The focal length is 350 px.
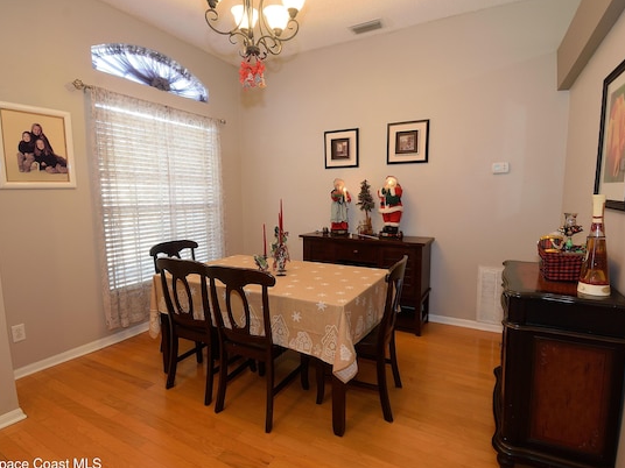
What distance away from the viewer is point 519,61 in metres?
3.02

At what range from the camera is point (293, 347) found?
1.96 m

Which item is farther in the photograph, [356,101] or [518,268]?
[356,101]

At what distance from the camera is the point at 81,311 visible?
2966 millimetres

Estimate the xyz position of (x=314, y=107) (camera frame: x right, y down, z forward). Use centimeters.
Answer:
(2, -144, 402)

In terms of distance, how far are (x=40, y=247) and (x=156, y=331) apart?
113cm

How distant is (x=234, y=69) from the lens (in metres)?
4.39

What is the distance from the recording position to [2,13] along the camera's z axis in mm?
2431

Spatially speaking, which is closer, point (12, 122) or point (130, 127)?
point (12, 122)

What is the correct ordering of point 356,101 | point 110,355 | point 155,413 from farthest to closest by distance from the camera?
point 356,101, point 110,355, point 155,413

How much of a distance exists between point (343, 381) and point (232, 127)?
3.54 meters

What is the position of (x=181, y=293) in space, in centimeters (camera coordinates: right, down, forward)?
(-89, 41, 238)

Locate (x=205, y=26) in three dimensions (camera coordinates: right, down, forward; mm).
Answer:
(-1023, -1998, 3411)

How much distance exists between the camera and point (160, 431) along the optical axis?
201 centimetres

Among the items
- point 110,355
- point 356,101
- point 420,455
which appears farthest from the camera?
point 356,101

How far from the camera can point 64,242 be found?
2813 mm

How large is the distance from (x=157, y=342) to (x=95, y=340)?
0.51m

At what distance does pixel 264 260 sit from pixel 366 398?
113 centimetres

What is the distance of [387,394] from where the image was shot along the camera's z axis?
211 centimetres

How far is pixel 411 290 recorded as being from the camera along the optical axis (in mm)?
3234

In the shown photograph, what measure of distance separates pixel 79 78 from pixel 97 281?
1670mm

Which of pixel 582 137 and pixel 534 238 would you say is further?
pixel 534 238

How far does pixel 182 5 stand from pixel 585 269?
3.44m
